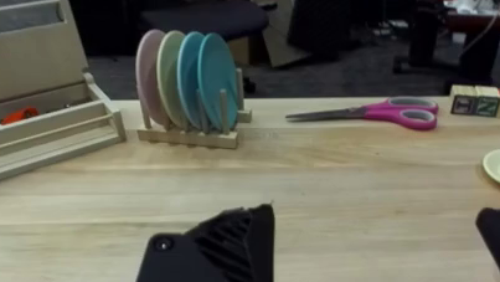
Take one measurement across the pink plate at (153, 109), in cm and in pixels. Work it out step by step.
Physical size ≈ 10.2 cm
Opposite edges: (148, 31), (153, 121)
Size in the image = √((153 - 148)² + (121 - 31)²) = 90 px
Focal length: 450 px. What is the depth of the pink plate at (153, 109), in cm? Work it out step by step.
Depth = focal length × physical size / size in the image = 450 × 10.2 / 90 = 51.0 cm
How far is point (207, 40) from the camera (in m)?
0.510
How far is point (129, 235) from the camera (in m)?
0.430
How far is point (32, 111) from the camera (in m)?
0.558
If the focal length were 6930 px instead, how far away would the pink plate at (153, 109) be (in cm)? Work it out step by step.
Depth = focal length × physical size / size in the image = 6930 × 10.2 / 90 = 785.4 cm
